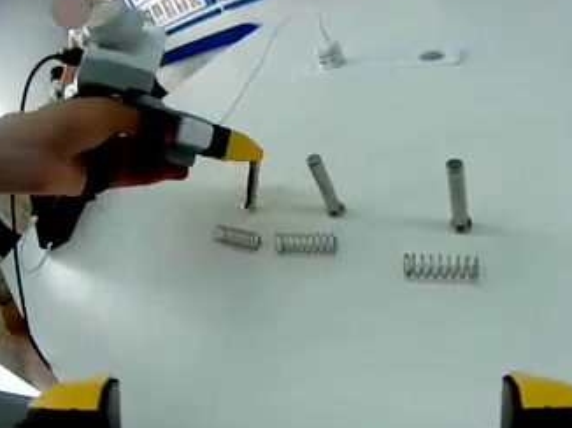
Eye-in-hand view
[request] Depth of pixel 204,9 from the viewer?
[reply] Approx. 2797 mm
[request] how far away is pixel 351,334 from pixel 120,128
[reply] Approx. 216 mm
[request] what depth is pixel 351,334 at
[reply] Approx. 224 mm
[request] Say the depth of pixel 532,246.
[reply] Approx. 208 mm
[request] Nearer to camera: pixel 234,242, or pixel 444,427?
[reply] Pixel 444,427
